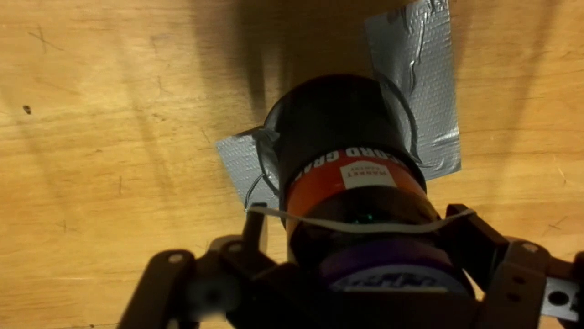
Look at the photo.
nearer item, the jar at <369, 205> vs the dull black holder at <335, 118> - the jar
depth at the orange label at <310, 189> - 15.1 cm
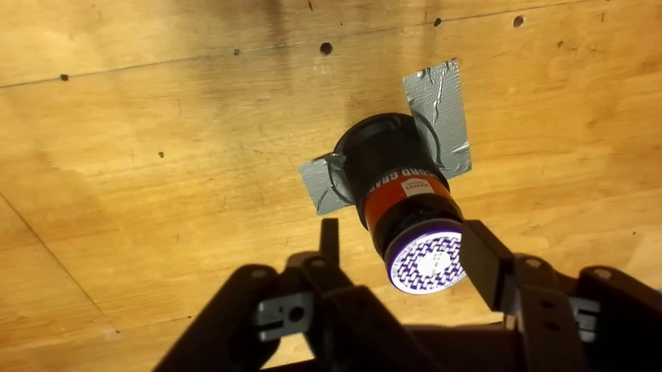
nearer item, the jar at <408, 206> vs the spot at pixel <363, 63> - the jar at <408, 206>
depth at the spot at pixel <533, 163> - 41.0 cm
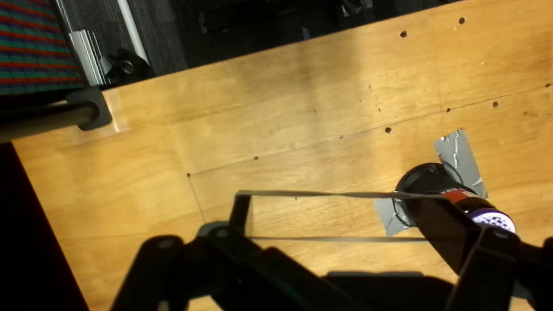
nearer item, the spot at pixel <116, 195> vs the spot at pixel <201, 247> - the spot at pixel <201, 247>
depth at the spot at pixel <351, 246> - 50.7 cm
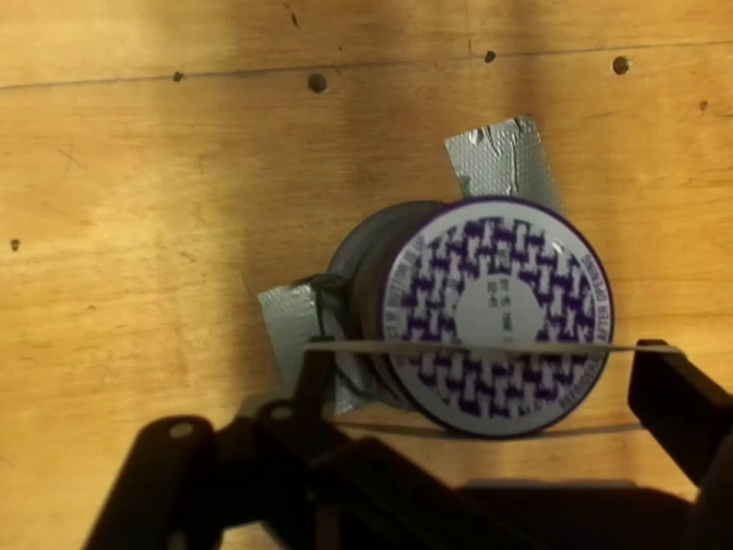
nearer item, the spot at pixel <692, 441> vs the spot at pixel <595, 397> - the spot at pixel <692, 441>
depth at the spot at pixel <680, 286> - 29.4 cm
